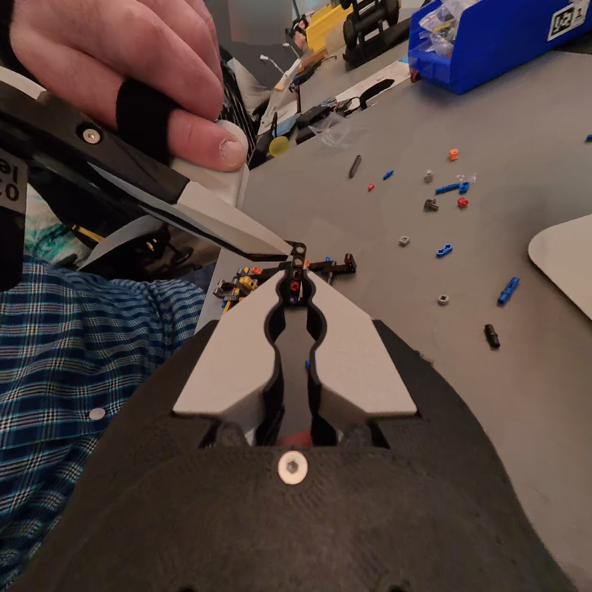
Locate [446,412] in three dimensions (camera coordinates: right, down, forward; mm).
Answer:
(39, 30, 64)

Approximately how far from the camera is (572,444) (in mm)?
127

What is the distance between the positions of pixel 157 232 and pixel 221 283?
22.8cm

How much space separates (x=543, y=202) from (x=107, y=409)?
1.367ft

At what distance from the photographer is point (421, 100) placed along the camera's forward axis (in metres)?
0.464

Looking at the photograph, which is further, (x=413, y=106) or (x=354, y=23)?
(x=354, y=23)

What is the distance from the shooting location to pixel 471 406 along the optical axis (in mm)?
155

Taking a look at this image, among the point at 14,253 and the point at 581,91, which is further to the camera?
the point at 581,91

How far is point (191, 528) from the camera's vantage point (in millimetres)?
42

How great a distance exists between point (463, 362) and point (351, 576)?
17.2 cm

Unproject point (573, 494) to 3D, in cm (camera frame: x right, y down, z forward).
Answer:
(13.1, 9.4, 11.8)

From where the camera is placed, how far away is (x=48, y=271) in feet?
0.766

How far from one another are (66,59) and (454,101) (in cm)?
51.7

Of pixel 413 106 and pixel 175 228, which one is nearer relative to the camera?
pixel 413 106

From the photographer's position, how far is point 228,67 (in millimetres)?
2103

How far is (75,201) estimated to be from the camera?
119.5 cm

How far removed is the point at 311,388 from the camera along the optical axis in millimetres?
77
